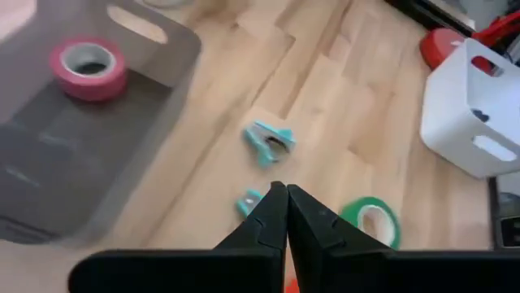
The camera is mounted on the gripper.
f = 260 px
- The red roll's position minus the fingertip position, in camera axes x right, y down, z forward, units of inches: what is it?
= (-7.6, -4.4, 6.4)
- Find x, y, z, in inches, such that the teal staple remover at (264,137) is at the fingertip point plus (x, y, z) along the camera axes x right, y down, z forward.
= (-0.3, -1.4, 8.6)
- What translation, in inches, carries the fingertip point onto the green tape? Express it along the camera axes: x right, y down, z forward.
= (4.7, 2.0, 8.3)
